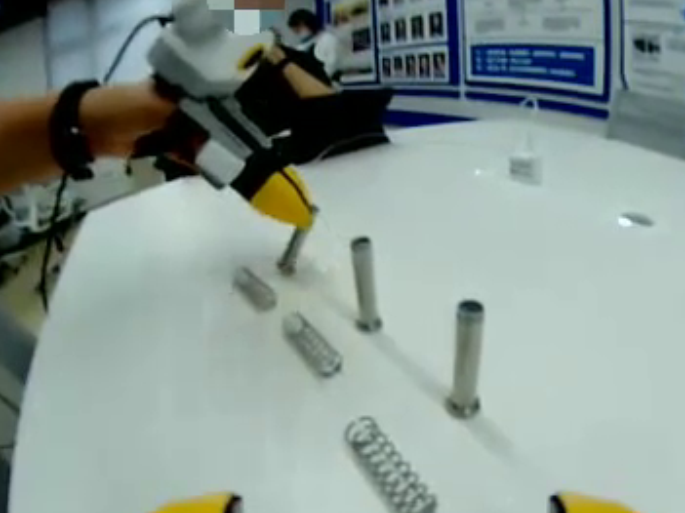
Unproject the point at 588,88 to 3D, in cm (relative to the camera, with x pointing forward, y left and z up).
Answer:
(187.1, -132.4, 99.5)

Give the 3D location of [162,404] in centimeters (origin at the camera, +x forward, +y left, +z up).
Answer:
(20.5, 10.3, -7.9)

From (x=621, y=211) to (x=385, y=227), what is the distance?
0.917 ft

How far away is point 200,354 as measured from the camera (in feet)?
0.806

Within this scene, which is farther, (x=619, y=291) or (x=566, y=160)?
(x=566, y=160)

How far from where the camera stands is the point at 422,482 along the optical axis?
136 mm

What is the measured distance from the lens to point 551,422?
16.1 cm

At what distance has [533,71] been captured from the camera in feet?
7.142

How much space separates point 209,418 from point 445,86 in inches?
126.19

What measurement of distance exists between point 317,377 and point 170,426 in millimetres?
85

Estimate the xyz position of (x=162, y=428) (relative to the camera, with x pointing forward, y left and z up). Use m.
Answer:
(0.189, 0.098, -0.086)

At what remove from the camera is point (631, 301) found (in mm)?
238

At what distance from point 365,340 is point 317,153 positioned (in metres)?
0.537

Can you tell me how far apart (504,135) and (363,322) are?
781mm

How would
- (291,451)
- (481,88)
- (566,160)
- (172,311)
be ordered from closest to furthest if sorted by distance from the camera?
(291,451)
(172,311)
(566,160)
(481,88)

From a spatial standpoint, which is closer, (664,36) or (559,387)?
(559,387)

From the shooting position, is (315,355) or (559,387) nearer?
(559,387)

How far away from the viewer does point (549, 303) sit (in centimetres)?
24.9

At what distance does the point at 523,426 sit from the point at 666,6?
2.242 meters

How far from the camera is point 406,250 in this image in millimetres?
346

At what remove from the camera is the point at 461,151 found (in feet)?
2.340

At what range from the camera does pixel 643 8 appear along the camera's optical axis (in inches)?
53.98

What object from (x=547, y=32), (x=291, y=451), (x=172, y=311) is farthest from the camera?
(x=547, y=32)
